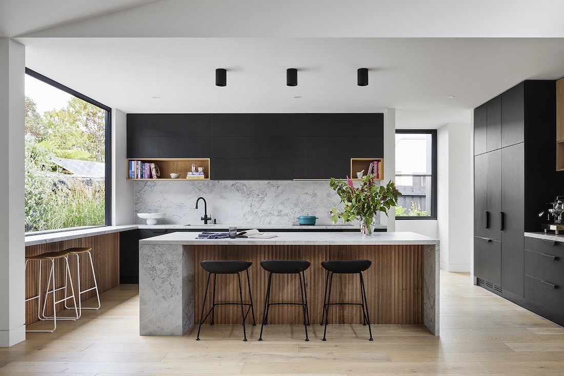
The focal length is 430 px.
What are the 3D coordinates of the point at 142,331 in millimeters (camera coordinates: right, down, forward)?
(-1262, 1294, 3902)

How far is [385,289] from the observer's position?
419cm

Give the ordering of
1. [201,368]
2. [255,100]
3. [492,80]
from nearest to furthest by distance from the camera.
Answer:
[201,368] < [492,80] < [255,100]

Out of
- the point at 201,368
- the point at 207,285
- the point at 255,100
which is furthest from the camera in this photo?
the point at 255,100

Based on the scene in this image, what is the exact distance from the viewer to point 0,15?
10.9 ft

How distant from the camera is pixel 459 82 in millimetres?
4832

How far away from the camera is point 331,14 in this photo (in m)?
3.59

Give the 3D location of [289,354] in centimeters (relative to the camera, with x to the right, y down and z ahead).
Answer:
(6, 131, 340)

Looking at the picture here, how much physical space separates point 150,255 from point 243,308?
0.99 meters

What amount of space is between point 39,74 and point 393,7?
11.9 feet

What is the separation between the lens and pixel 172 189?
695cm

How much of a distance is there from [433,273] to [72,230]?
4.05m

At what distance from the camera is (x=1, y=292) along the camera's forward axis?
140 inches

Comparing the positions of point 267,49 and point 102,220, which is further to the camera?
point 102,220

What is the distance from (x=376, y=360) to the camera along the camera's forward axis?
10.8ft

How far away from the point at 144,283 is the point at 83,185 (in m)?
2.22

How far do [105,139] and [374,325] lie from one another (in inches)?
176

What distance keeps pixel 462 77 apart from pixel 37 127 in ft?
14.9

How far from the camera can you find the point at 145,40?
3.64 meters

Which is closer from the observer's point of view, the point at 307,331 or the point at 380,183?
the point at 307,331

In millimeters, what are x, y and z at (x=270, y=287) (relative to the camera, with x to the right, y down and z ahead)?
(-107, 962, 4188)

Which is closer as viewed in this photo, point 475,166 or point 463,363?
point 463,363

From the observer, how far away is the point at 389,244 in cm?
375
